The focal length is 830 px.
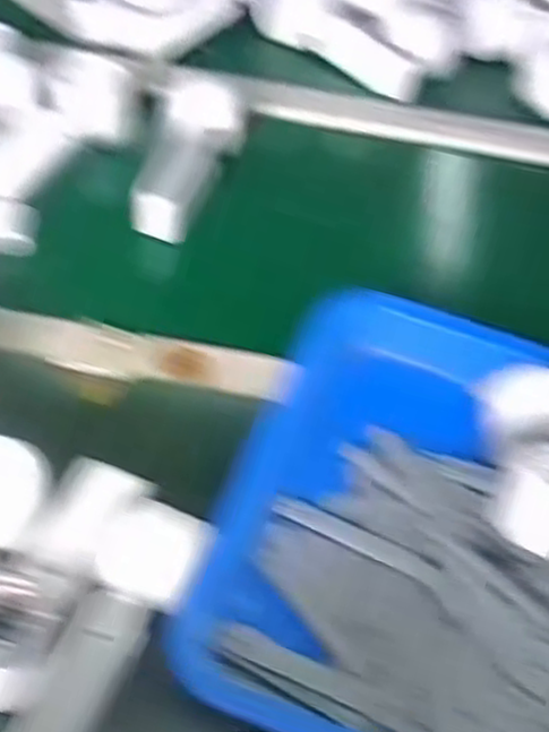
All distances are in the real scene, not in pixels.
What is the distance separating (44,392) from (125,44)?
439mm

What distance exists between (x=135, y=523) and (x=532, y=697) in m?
0.242

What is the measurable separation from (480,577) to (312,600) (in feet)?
0.335

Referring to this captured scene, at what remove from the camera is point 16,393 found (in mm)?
581

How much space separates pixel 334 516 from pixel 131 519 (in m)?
0.133

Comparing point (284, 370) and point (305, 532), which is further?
point (284, 370)

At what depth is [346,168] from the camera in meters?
1.102

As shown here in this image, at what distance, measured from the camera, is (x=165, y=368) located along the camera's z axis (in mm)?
598

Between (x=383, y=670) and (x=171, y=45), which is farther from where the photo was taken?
(x=171, y=45)

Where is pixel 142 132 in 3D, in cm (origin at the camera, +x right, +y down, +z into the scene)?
(-12.0, -20.6, 77.2)

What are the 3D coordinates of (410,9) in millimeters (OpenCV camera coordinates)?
(133, -353, 904)

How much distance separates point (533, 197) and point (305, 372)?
1.427 m

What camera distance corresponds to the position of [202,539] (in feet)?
1.562

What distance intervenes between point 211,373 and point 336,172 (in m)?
0.571

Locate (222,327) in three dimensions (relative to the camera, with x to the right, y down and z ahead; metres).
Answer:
(-0.066, -0.046, 1.052)

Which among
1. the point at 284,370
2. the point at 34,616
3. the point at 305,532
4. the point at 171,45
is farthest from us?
the point at 171,45

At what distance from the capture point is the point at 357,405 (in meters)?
0.587

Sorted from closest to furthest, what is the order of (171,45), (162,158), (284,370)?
1. (284,370)
2. (162,158)
3. (171,45)

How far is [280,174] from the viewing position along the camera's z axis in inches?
40.54

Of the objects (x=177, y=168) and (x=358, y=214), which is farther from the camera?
(x=358, y=214)

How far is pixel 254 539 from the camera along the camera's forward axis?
50.9 cm

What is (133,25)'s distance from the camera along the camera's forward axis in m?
0.865

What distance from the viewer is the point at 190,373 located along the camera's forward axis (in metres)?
0.592
